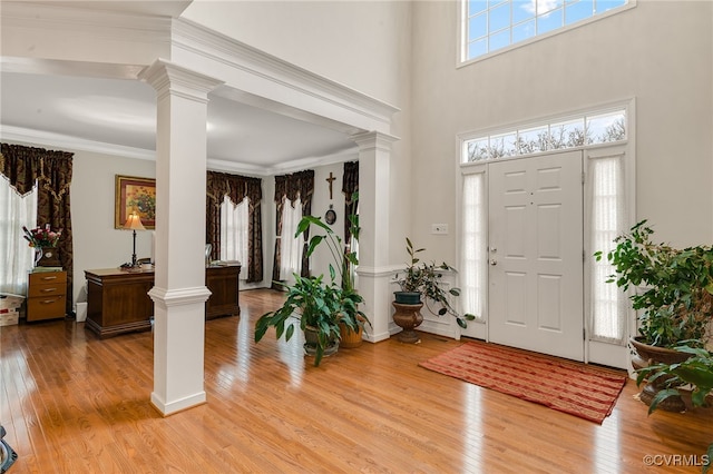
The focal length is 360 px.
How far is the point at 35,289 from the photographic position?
487 centimetres

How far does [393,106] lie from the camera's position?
434 cm

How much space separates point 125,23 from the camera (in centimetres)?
240

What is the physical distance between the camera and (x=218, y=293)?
17.4ft

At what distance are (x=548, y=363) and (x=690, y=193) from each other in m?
1.86

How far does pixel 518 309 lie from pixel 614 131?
193 cm

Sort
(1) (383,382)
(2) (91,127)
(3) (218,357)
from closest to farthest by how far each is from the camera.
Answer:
(1) (383,382) < (3) (218,357) < (2) (91,127)

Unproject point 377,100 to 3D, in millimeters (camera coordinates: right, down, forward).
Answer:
(230, -1521, 4059)

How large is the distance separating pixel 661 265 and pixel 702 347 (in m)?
0.59

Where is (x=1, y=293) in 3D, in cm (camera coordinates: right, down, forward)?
(-478, 76, 490)

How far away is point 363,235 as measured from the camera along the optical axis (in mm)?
4273

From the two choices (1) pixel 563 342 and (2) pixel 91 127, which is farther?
(2) pixel 91 127

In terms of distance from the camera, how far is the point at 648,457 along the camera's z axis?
79.7 inches

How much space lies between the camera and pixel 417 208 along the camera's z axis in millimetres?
4664

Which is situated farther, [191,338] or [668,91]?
[668,91]

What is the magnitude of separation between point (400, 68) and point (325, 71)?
1414mm

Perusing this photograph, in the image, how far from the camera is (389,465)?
6.36 ft

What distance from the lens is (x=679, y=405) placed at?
2562 millimetres

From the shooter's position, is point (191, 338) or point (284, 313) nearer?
point (191, 338)

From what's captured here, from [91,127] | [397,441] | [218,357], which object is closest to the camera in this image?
[397,441]

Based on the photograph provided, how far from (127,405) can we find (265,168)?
599cm

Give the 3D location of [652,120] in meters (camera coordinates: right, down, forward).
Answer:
(2.54, -1.00, 3.12)

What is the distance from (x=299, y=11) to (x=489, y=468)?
3743 millimetres
